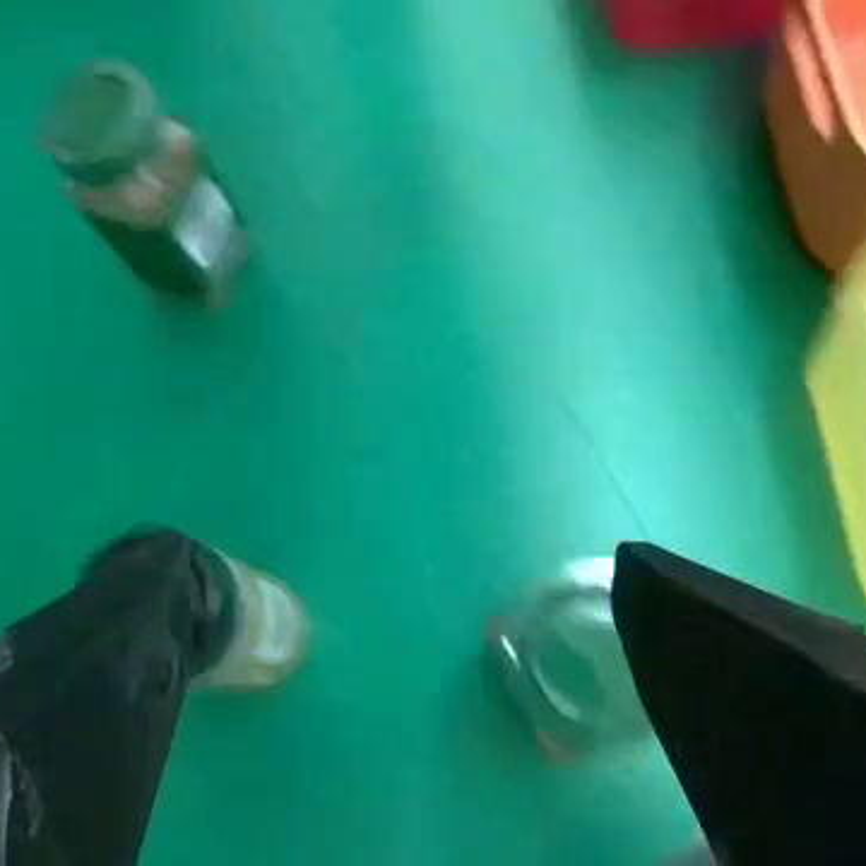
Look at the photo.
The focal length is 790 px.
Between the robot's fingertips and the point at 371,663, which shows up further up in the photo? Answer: the robot's fingertips
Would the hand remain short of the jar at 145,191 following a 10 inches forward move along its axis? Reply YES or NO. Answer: NO
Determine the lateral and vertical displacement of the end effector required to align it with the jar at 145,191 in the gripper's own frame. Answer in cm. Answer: 8.0 centimeters to the left / 3.9 centimeters up
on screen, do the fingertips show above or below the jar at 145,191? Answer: below
